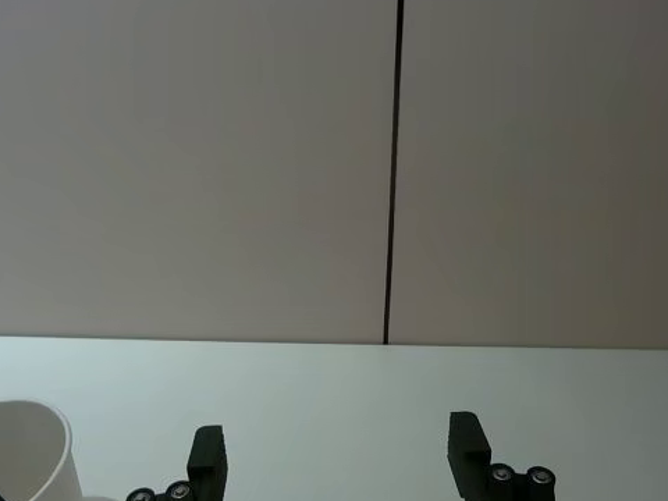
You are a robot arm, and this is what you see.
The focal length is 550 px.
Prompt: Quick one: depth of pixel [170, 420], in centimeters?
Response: Depth: 48.3 cm.

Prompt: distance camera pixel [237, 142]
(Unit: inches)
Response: Pixel [237, 142] sits about 19.2 in away.

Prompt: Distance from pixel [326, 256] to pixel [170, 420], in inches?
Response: Around 8.3 in.

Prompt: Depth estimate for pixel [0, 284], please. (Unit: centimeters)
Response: Around 57.0 cm.

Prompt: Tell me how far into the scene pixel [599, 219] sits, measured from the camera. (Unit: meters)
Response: 0.506 m, roughly.

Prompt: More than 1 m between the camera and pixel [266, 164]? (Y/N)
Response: N

